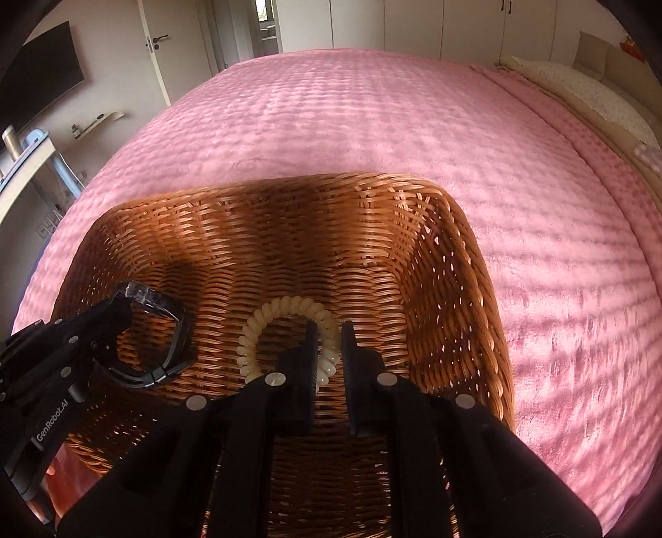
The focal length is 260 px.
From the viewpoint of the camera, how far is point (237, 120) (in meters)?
0.357

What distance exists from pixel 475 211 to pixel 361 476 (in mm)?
236

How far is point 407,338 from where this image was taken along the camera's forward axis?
146 mm

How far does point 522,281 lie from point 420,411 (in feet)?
0.593

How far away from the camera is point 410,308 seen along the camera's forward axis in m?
0.153

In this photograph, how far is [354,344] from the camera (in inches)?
3.76

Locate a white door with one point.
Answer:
(155, 41)

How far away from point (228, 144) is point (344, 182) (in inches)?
9.82

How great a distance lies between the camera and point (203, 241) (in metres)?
0.176

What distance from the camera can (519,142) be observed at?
0.313 meters

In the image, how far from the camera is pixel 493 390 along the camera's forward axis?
7.9cm

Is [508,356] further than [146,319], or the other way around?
[146,319]

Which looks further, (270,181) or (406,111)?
(406,111)

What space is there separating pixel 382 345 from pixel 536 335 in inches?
5.03

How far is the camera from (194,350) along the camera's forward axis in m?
0.144

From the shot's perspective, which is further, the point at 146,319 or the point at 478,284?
the point at 146,319

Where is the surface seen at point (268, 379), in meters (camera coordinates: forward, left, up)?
(0.073, 0.019, -0.035)

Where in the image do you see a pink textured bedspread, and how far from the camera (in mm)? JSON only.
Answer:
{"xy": [413, 123], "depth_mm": 318}

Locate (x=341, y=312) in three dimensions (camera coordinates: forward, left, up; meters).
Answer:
(0.159, -0.007, -0.027)
